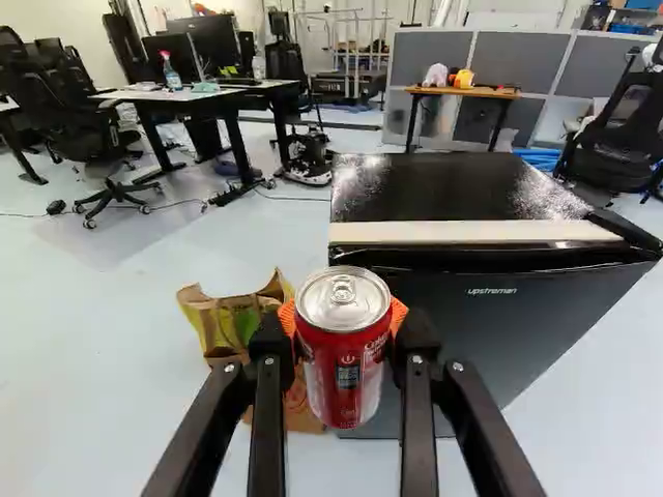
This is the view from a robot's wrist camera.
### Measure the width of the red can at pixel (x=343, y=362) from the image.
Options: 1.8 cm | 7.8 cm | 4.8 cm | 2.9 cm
4.8 cm

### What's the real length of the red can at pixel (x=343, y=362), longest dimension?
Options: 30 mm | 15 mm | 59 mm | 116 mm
116 mm

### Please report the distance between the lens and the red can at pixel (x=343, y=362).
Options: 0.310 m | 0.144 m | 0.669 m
0.144 m

